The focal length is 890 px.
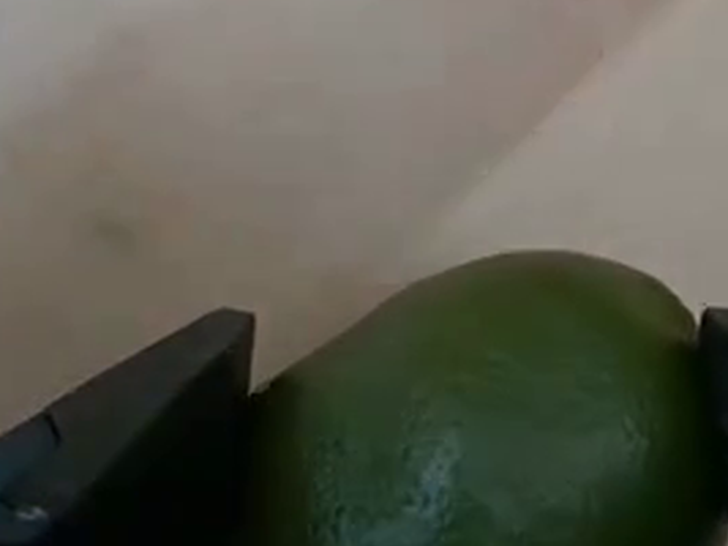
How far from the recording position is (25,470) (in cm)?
6.7

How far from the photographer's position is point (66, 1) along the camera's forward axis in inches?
4.13

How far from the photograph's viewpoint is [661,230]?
0.14 metres

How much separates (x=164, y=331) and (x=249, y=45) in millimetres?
39

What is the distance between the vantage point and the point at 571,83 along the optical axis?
13.1 cm

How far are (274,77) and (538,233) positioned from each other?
4.6 cm

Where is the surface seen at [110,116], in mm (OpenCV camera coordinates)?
(-32, -20, 109)

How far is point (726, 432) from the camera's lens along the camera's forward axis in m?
0.09

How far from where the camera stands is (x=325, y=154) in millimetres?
119

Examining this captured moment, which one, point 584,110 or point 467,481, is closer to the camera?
point 467,481

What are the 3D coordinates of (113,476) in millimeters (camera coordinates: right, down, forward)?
(-19, 15, 69)

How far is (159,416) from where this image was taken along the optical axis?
7.8 centimetres

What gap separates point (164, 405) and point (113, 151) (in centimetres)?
4.2

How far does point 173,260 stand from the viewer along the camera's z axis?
114 millimetres

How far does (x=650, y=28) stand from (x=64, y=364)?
0.323 feet

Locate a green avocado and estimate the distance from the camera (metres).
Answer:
(470, 460), 0.089 metres

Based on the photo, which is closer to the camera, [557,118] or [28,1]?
[28,1]
